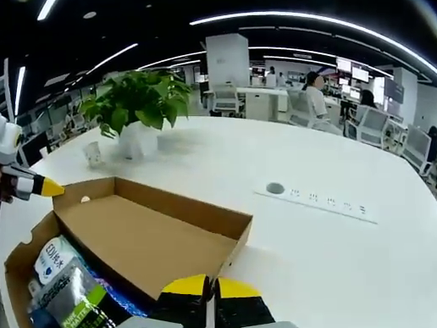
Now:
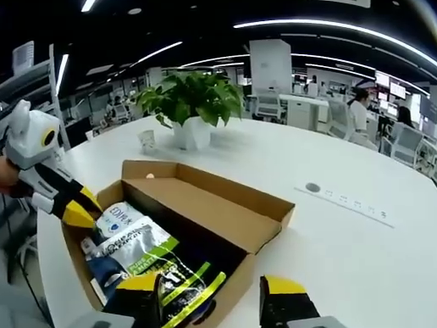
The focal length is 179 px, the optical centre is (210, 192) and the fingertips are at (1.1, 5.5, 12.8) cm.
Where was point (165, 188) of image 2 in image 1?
[101, 213]
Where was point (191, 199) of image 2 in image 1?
[132, 222]
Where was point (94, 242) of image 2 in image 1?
[39, 285]
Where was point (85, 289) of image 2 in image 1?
out of view
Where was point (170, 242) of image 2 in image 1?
[98, 293]
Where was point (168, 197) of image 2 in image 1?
[103, 226]
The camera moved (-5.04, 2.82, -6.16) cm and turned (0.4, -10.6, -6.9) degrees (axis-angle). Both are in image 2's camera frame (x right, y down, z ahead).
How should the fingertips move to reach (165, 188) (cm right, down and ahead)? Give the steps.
Match in image 1: (101, 213)
Lens distortion: too large to triangulate
Depth by eye ~ 33.7 cm
Right of the camera ~ -8.7 cm
Down from the camera ~ -0.8 cm
Offset = (right, down, depth) - fingertips = (-8.7, -0.8, 33.7) - (1.1, 5.5, 12.8) = (-9.8, -6.3, 20.9) cm
Between the fingers? no
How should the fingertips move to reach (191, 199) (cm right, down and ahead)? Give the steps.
Match in image 1: (132, 222)
Lens distortion: too large to triangulate
Depth by eye ~ 31.6 cm
Right of the camera = (x - centre x) * depth / focal length = (191 - 210) * 31.6 / 179 = -3.4 cm
Down from the camera = (y - centre y) * depth / focal length = (199 - 192) * 31.6 / 179 = 1.2 cm
Offset = (right, down, depth) - fingertips = (-3.4, 1.2, 31.6) - (1.1, 5.5, 12.8) = (-4.5, -4.3, 18.8) cm
Between the fingers? no
